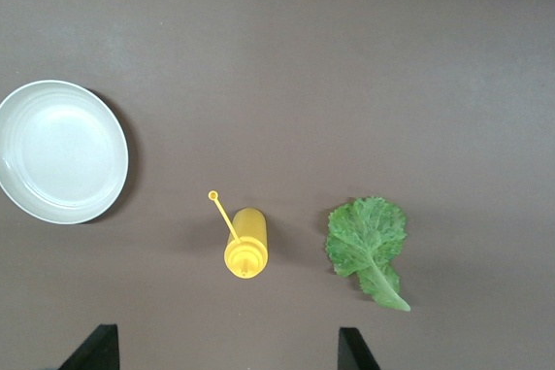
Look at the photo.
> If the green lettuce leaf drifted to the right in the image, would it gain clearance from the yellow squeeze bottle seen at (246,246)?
yes
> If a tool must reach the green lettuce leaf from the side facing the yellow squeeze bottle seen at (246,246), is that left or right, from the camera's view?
left
